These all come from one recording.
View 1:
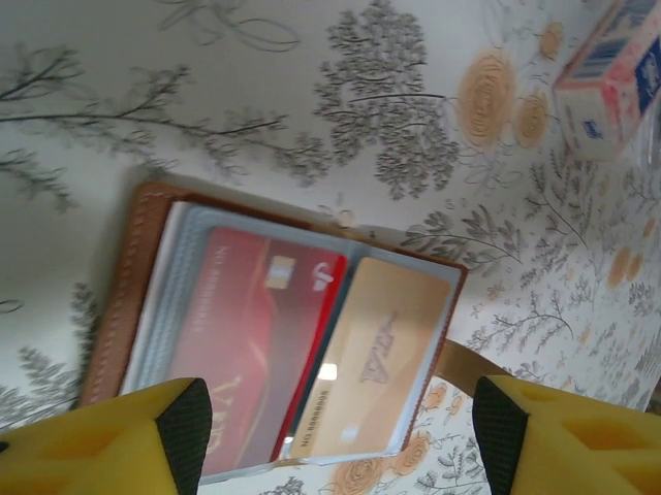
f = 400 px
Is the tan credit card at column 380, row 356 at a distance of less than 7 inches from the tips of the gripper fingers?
Yes
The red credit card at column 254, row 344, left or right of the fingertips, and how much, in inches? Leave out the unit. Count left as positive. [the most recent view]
+1.1
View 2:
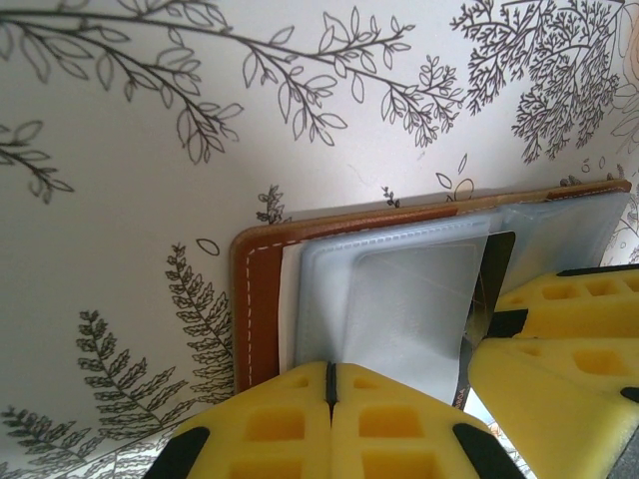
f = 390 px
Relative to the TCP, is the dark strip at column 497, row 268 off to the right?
Yes
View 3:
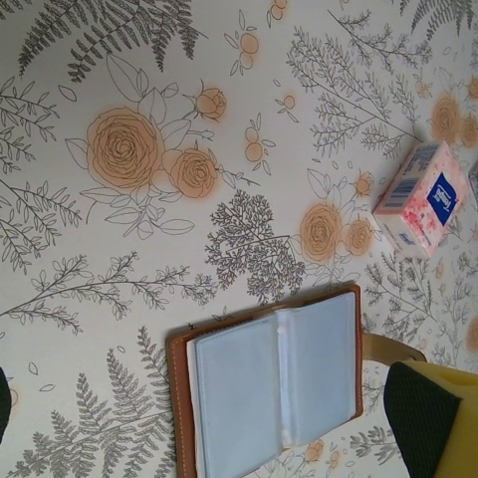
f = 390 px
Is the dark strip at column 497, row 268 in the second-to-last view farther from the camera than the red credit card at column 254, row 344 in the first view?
No
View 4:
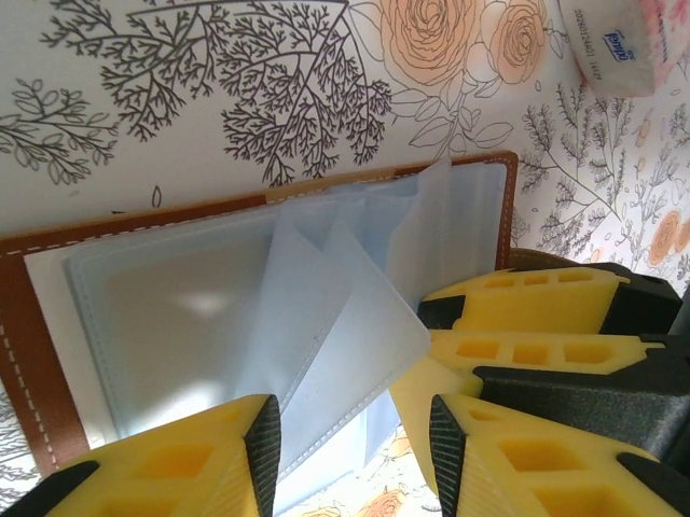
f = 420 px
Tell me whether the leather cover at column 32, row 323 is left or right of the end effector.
left
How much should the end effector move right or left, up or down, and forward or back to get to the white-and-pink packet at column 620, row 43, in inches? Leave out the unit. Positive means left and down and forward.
(-3.6, -3.0, +3.6)
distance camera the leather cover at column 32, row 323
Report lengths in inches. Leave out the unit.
3.3
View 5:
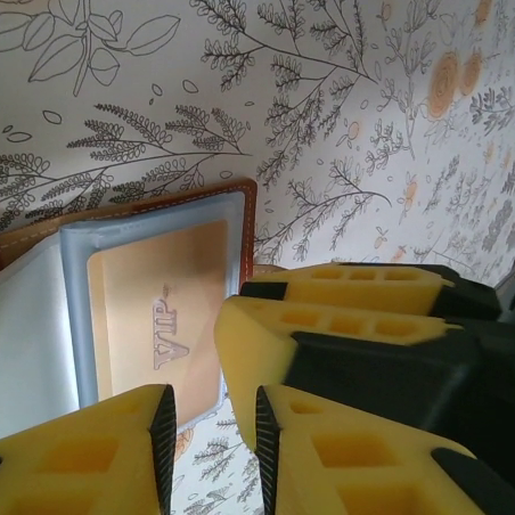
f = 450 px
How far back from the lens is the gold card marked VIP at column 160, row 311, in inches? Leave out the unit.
6.1
